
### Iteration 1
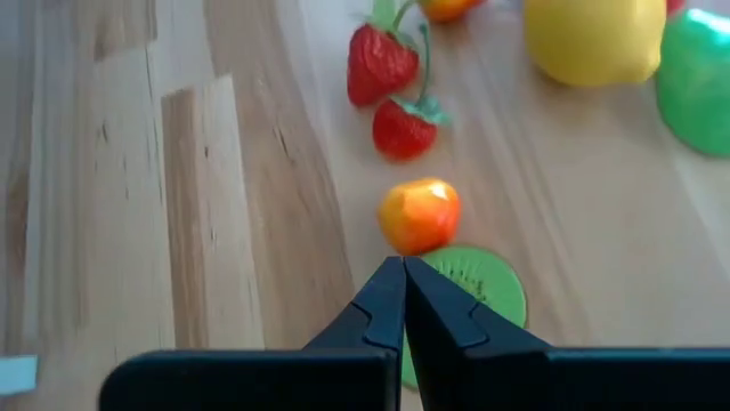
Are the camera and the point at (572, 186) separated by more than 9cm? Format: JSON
{"value": true}

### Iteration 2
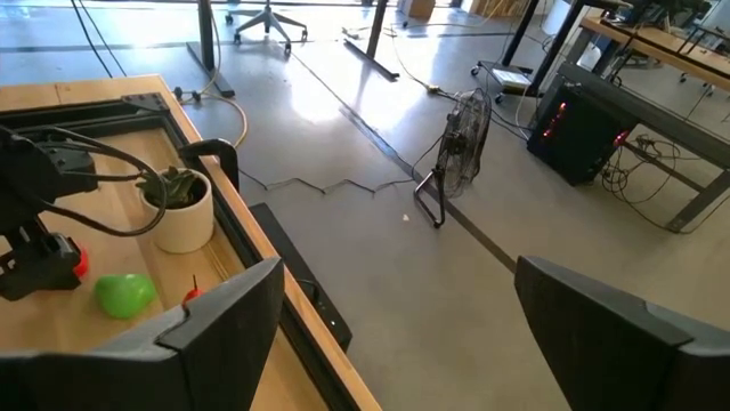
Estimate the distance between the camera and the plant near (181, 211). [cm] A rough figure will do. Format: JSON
{"value_cm": 41}

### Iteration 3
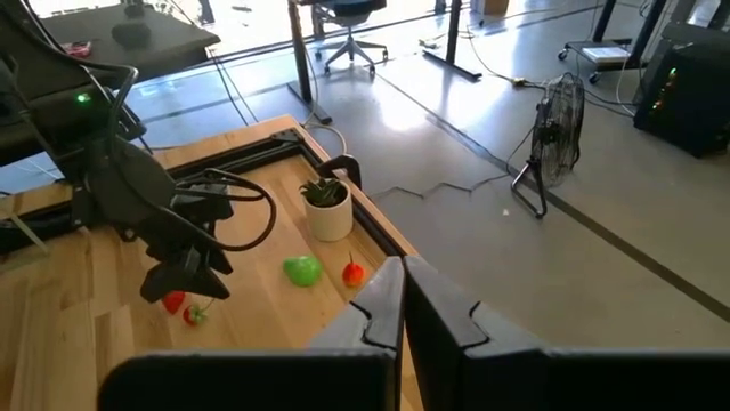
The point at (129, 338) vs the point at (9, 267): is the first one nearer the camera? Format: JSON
{"value": true}
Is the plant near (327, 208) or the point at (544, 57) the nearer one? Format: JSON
{"value": "plant near (327, 208)"}
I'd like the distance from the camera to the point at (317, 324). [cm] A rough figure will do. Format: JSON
{"value_cm": 50}

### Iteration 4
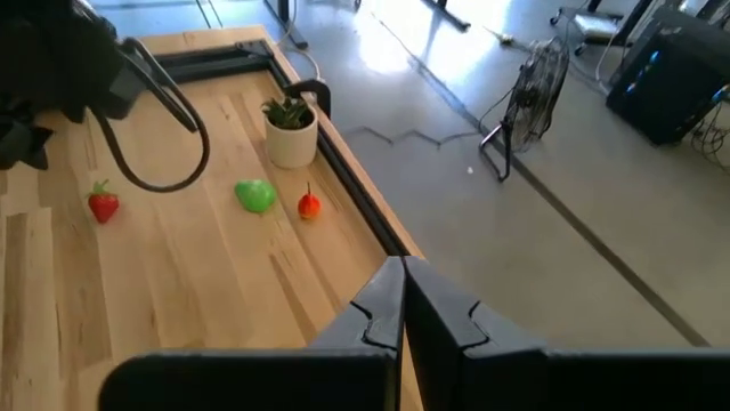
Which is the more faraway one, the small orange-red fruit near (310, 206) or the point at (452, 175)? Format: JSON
{"value": "point at (452, 175)"}
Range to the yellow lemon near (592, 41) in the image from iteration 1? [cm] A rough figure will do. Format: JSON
{"value_cm": 13}
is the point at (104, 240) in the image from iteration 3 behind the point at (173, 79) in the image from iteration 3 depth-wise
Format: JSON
{"value": false}
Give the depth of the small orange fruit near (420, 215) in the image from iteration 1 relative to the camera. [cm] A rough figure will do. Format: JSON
{"value_cm": 13}
